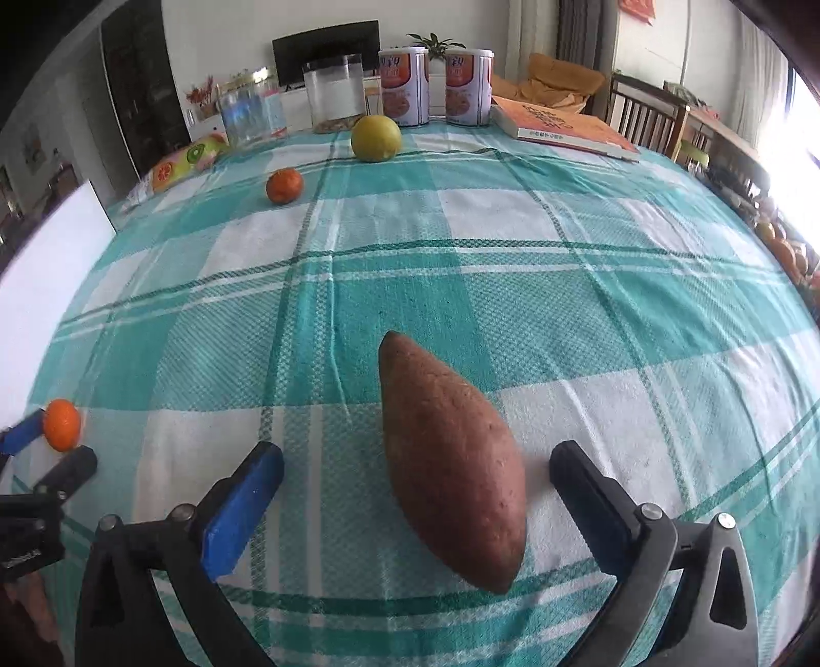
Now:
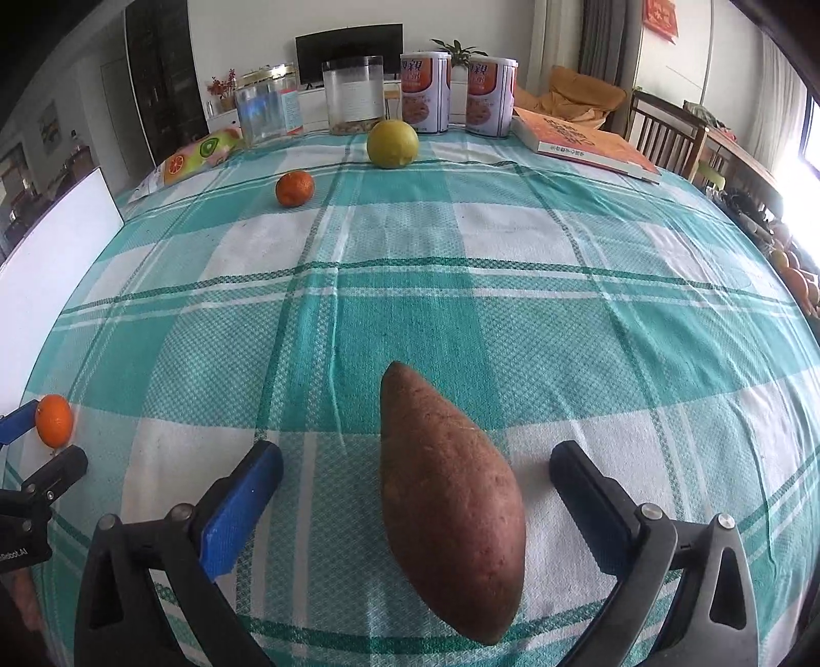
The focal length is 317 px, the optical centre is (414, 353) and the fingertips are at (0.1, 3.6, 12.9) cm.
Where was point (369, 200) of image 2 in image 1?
[357, 193]
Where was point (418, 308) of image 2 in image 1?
[410, 286]
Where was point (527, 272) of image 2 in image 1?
[511, 248]
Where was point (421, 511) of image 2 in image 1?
[423, 457]
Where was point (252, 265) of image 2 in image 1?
[249, 260]
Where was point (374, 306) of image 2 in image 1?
[368, 287]
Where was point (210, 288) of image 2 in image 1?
[210, 284]
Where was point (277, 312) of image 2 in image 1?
[277, 299]
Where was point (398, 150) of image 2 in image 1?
[382, 143]
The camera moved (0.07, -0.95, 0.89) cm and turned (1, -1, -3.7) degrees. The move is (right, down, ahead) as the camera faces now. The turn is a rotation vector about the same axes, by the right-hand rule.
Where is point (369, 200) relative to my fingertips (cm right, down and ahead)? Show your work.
Match in image 1: (357, 193)
Lens distortion: too large to triangulate
Depth ≈ 22.1 cm
Right of the camera ≈ -3.5 cm
Down from the camera ≈ -11.7 cm
From the fingertips = (right, down, depth) - fingertips = (-3.5, -11.7, 22.1) - (0.1, 3.6, 12.9) = (-3.6, -15.3, 9.2) cm
Would closing now pinch that exact spot? no
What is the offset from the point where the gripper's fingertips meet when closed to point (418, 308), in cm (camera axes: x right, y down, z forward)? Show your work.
Match in image 1: (410, 286)
Lens distortion: small
With the camera's turn undone = (410, 286) rotated by (-1, 1, 3.7) degrees = (420, 292)
Parallax in y = 292 - 308 = -16 px
Pixels from centre = 292 - 353 = -61 px
Depth = (focal length · move down - pixels from centre · move ahead) / parallax = (317 · (-0.95) - (-61) · 0.89) / (-16) = (-301.15 - (-54.29)) / (-16) = -246.86 / (-16) = 15.4 cm
Right of the camera = (x - centre x) · depth / focal length = (418 - 414) · 15.4 / 317 = 0.2 cm
Down from the camera = (y - centre y) · depth / focal length = (308 - 353) · 15.4 / 317 = -2.2 cm
From the fingertips = (right, down, depth) - fingertips = (0.2, -2.2, 15.4) - (0.1, 3.6, 12.9) = (0.1, -5.8, 2.5) cm
Would closing now pinch that exact spot? no
